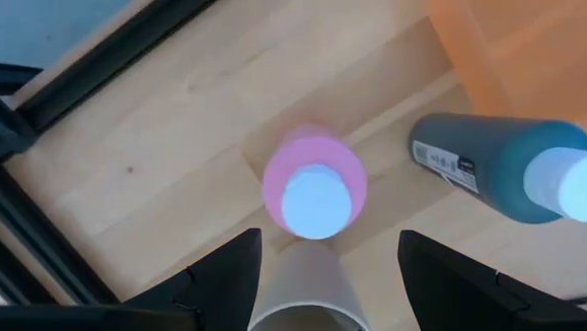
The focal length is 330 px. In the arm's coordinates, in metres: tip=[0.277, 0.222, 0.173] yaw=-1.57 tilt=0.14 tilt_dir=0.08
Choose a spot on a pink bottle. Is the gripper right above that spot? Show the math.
Pink bottle: at (314, 173)
Where the gripper would land: (325, 225)
Error right in the picture ≈ -0.004 m
Error up in the picture ≈ 0.020 m
Picture right, in the arm's axes = (cos(yaw), sin(yaw)) = (cos(-1.57), sin(-1.57)) = (0.001, -1.000)
Picture up, in the arm's axes = (-sin(yaw), cos(yaw)) = (1.000, 0.001)
Move = error right × picture right + error up × picture up = -0.004 × (0.001, -1.000) + 0.020 × (1.000, 0.001) = (0.020, 0.004) m
Goal = tip + move = (0.277, 0.222) + (0.020, 0.004) = (0.297, 0.226) m
Length of the move = √(0.020² + 0.004²) = 0.02040 m
Lined up (within 0.02 m)? 0.02040 ≥ 0.02, so no
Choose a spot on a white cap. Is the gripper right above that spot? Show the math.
White cap: at (572, 177)
Where the gripper would land: (325, 225)
Error right in the picture ≈ 0.094 m
Error up in the picture ≈ 0.018 m
Picture right, in the arm's axes = (cos(yaw), sin(yaw)) = (cos(-1.57), sin(-1.57)) = (0.001, -1.000)
Picture up, in the arm's axes = (-sin(yaw), cos(yaw)) = (1.000, 0.001)
Move = error right × picture right + error up × picture up = 0.094 × (0.001, -1.000) + 0.018 × (1.000, 0.001) = (0.018, -0.094) m
Goal = tip + move = (0.277, 0.222) + (0.018, -0.094) = (0.295, 0.128) m
Length of the move = √(0.018² + (-0.094)²) = 0.096 m
Lined up (within 0.02 m)? 0.096 ≥ 0.02, so no
